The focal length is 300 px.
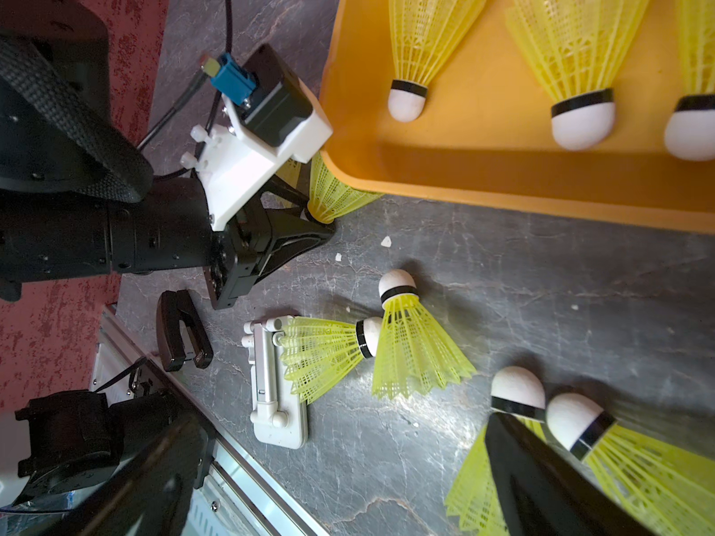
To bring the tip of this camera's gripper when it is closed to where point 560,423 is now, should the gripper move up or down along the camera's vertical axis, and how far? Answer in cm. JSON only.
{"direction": "down", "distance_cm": 2.5}

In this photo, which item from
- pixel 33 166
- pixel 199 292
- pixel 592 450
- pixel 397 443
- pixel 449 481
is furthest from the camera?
pixel 199 292

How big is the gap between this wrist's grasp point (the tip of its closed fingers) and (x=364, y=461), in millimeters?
177

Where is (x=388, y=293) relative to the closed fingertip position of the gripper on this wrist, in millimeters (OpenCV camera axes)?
(25, -33, 115)

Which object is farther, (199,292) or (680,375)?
(199,292)

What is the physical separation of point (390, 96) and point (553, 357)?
19.1 centimetres

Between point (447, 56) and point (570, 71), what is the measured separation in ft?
0.26

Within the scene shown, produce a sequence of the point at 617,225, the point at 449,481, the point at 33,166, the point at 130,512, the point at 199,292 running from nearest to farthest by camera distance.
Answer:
the point at 130,512 → the point at 33,166 → the point at 617,225 → the point at 449,481 → the point at 199,292

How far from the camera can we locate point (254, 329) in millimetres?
288

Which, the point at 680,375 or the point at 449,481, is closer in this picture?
the point at 680,375

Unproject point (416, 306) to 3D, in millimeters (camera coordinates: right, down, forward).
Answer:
(39, 24, 203)

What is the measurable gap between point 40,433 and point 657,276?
0.51 metres

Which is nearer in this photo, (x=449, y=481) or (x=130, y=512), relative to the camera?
(x=130, y=512)

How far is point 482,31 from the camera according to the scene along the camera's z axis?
209mm

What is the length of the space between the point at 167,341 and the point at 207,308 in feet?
0.18

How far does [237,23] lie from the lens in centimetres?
37.7

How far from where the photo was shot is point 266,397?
0.27m

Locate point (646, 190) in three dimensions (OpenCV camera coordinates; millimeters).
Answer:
(148, -37, 163)

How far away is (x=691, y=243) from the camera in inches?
6.14

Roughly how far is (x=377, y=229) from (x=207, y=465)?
33.1 cm

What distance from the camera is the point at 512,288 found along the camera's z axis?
0.20 m

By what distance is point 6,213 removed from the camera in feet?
0.41

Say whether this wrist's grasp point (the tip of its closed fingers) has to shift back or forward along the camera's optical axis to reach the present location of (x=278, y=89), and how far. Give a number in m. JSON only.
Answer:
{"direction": "forward", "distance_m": 0.040}

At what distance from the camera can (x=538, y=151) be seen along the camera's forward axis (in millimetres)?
189

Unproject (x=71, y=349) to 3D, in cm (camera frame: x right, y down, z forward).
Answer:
(-54.0, 14.3, 54.0)

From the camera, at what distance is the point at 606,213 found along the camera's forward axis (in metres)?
0.12

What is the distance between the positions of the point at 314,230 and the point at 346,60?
0.377ft
